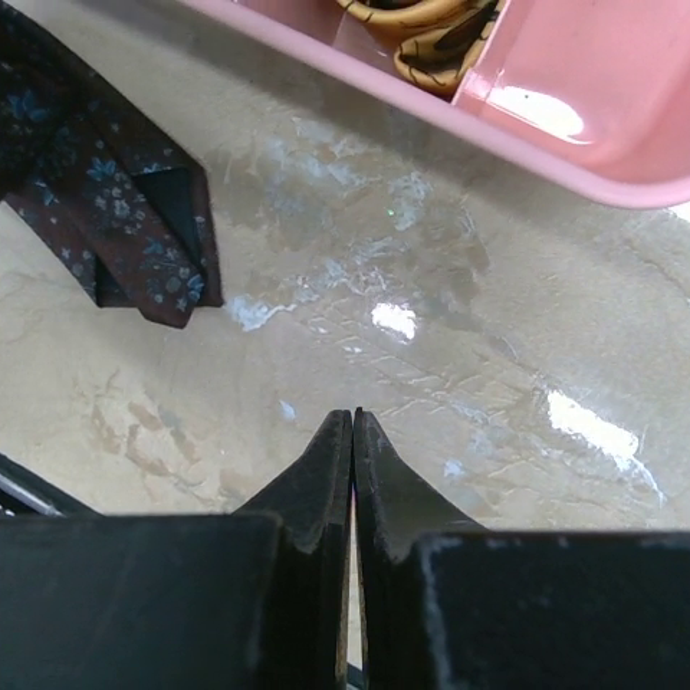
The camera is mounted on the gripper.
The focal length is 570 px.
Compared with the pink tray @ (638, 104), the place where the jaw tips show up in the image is lower.
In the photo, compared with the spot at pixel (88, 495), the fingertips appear higher.
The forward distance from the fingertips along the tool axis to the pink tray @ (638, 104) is 10.0 centimetres.
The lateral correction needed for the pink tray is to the right.
